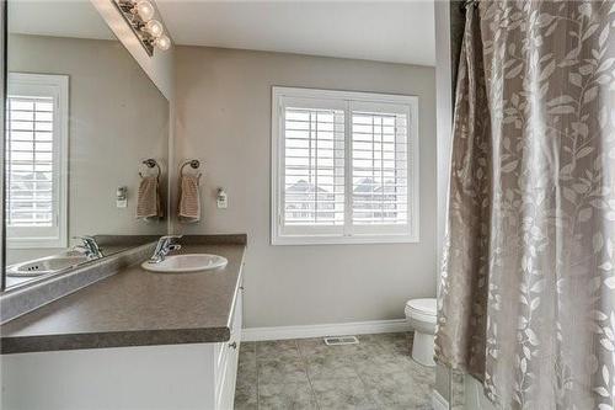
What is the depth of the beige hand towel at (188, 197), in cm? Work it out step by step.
Edge pixels: (189, 173), (189, 221)
True size: about 36.5 cm
Size in the image = 221 - 173 = 48 px
Focal length: about 310 px
Distance from the camera = focal length * true size / size in the image = 310 * 36.5 / 48 = 235.7 cm
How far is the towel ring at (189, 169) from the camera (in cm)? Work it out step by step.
Edge pixels: (179, 172), (200, 172)
True size: about 17.1 cm
Size in the image = 200 - 179 = 21 px
Distance from the camera = focal length * true size / size in the image = 310 * 17.1 / 21 = 252.4 cm
